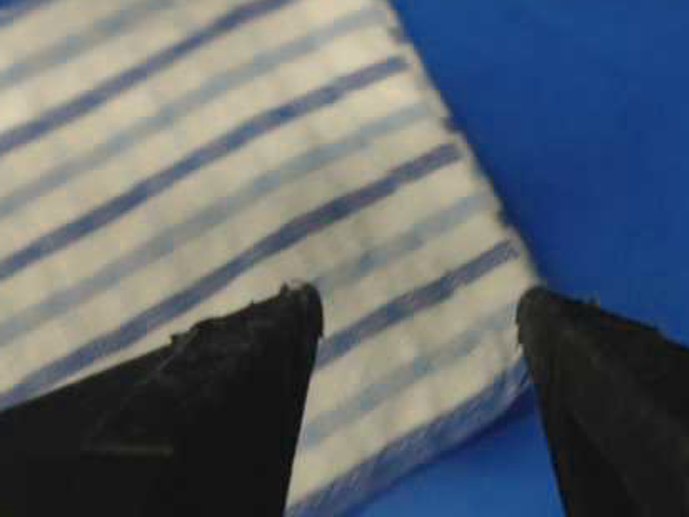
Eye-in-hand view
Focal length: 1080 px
(1) How far from the camera would you say the spot at [518, 119] is?
Solution: Estimated at 26.2 centimetres.
(2) The spot at [65, 332] to the spot at [344, 389], how far?
Solution: Roughly 6.3 centimetres.
(3) How far are the spot at [518, 119] and the spot at [181, 65] from each other?
Solution: Looks like 8.2 centimetres.
(4) What's the spatial distance between the spot at [548, 269] and the spot at [686, 157]?
Solution: The distance is about 4.6 centimetres.
(5) Camera distance of the spot at [130, 205]?
Solution: Close to 25.1 centimetres.
(6) What's the camera depth reading for the spot at [686, 157]?
Solution: Roughly 25.9 centimetres.
